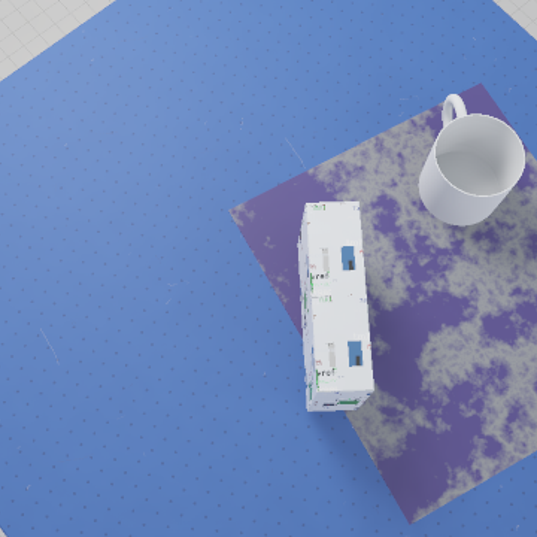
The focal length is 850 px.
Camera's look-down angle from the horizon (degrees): 72 deg
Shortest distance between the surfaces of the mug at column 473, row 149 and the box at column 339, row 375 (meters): 0.092 m
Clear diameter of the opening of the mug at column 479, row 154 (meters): 0.083 m
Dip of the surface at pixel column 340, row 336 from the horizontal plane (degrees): 0 deg
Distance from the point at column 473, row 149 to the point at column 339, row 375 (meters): 0.316 m
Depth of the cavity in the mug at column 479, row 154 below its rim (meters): 0.078 m
